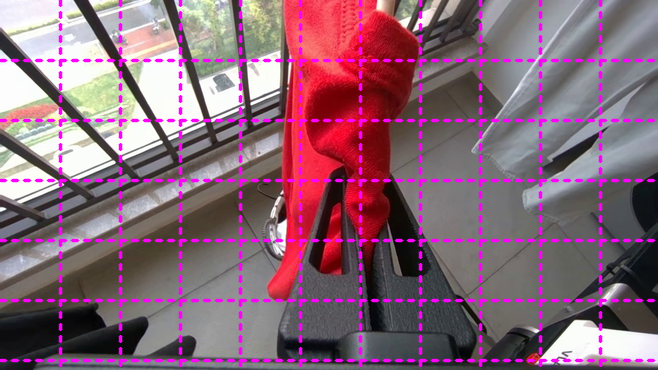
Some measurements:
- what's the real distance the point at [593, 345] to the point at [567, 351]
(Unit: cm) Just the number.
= 3.3
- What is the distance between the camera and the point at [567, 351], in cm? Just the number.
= 43.7
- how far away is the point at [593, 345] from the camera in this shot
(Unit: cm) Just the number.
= 41.5
